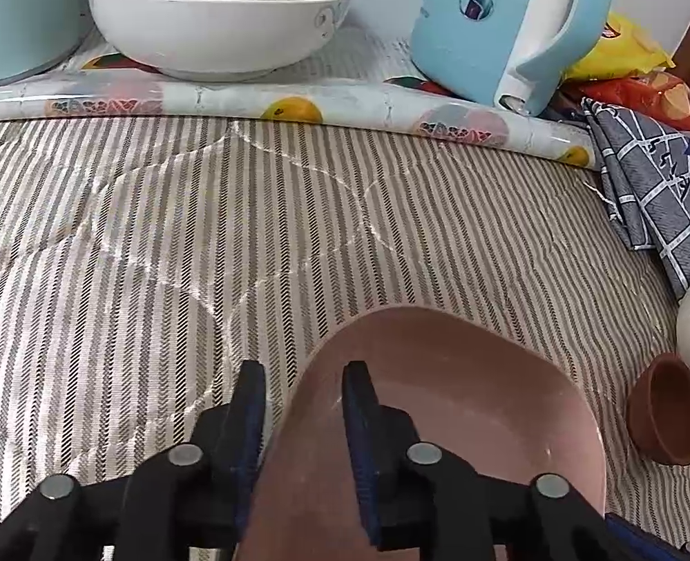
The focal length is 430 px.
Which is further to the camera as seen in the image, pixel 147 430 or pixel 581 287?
pixel 581 287

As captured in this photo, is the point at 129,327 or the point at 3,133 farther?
the point at 3,133

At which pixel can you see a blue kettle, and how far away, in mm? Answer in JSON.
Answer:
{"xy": [509, 0], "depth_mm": 257}

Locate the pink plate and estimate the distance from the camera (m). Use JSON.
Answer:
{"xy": [447, 407], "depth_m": 0.163}

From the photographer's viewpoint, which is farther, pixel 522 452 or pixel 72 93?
pixel 72 93

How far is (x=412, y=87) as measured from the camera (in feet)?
1.11

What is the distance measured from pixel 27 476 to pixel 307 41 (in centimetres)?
27.8

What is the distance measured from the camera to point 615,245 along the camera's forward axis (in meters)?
0.30

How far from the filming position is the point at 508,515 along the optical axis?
0.07m

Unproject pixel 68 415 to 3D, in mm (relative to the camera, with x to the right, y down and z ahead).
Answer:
(-111, 57, 140)

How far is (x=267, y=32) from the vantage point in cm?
21.3

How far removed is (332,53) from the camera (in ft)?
1.12

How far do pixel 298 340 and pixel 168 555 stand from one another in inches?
5.36

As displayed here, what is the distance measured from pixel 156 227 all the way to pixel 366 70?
9.33 inches

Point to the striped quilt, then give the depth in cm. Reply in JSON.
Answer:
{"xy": [32, 269], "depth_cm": 16.6}

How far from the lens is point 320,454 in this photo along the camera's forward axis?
13.9 cm

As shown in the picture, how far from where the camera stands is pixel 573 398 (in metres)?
0.16

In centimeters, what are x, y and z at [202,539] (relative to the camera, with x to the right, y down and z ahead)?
(-2.6, 5.0, 6.7)

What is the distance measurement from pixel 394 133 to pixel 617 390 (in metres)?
0.23

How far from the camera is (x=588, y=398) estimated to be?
210mm
